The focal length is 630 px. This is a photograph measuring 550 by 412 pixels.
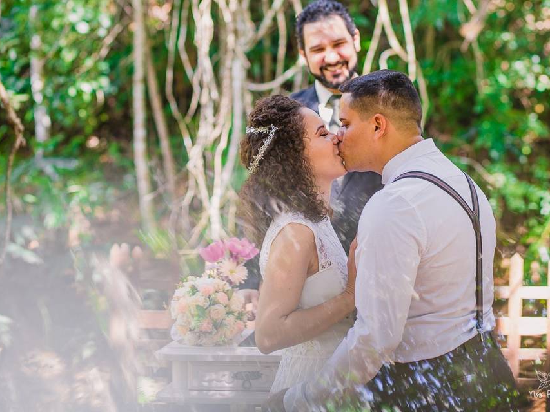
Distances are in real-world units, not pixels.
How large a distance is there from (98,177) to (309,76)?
2507 millimetres

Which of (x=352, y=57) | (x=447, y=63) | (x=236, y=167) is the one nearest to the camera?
(x=352, y=57)

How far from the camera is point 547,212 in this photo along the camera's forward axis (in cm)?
651

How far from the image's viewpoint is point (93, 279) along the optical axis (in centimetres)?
587

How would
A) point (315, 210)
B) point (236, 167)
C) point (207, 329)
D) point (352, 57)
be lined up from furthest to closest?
point (236, 167), point (352, 57), point (207, 329), point (315, 210)

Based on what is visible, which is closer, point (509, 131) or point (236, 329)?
point (236, 329)

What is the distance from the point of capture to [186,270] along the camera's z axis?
5356 millimetres

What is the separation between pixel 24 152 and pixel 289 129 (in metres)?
6.84

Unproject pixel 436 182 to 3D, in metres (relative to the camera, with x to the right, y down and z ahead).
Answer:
(0.43, -0.06, 1.69)

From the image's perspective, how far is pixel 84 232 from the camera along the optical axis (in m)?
5.97

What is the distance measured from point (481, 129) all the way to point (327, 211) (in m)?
5.15

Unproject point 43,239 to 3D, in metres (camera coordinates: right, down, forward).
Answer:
(-2.35, 0.34, 6.42)

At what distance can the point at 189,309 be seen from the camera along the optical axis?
2353 millimetres

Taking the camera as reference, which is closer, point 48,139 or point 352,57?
point 352,57

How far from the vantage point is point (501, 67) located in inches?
274

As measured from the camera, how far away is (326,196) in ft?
6.86

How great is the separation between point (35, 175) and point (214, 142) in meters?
1.74

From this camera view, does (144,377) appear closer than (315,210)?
No

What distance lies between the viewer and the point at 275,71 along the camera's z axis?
752 centimetres

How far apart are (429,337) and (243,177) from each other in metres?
4.27

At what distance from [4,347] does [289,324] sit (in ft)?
13.2

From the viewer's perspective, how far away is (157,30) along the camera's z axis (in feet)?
23.3

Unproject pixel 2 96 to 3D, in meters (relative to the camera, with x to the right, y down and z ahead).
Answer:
(-1.38, -0.56, 3.20)
